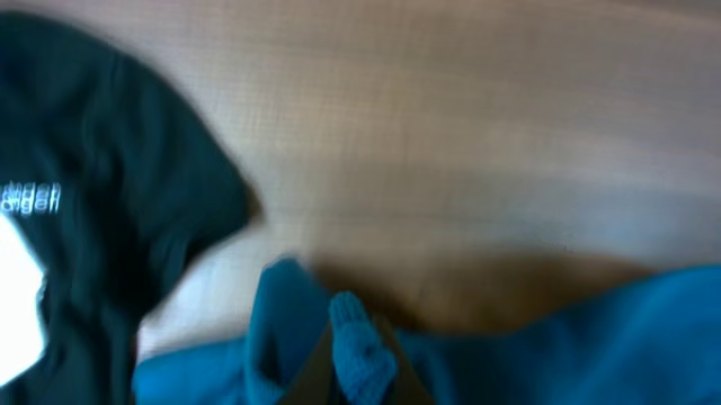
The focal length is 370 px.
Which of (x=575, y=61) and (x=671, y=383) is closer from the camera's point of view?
(x=671, y=383)

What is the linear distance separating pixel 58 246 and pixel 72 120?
9.2cm

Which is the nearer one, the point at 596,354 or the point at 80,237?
the point at 80,237

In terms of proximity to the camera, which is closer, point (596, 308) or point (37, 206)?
point (37, 206)

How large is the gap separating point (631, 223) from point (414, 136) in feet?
0.687

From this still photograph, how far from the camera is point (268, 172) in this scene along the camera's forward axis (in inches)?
11.42

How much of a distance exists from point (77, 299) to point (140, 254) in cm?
4.8

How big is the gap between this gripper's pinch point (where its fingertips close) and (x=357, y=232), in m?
0.199

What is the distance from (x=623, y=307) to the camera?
287 mm

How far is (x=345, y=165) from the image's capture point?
297 millimetres

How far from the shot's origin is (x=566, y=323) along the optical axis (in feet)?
0.945

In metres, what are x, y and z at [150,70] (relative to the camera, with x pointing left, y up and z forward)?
(0.157, 0.100, 0.271)

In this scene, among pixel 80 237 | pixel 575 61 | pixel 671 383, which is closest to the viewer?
pixel 80 237

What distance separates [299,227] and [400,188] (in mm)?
88

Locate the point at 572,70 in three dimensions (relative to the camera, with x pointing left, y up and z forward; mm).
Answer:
(-190, 120, 326)

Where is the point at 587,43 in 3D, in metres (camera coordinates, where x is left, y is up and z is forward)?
(-0.206, 0.146, 0.329)

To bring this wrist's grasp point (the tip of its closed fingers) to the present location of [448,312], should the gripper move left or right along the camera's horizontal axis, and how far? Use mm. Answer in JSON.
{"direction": "right", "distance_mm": 72}

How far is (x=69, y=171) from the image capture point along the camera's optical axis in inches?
10.09

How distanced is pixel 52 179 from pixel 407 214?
261 mm

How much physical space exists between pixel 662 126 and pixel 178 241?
42.9 cm

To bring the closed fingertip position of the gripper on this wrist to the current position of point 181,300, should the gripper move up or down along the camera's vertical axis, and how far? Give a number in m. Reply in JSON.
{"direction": "down", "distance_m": 0.040}

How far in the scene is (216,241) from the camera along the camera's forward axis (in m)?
0.278

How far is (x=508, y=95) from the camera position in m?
0.317

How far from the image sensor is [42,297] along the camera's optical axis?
0.849 feet

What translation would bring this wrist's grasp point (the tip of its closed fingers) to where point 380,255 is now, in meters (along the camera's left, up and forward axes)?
(-0.016, -0.009, 0.199)

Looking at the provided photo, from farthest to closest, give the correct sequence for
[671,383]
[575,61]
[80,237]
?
[575,61] > [671,383] > [80,237]

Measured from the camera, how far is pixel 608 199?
320 millimetres
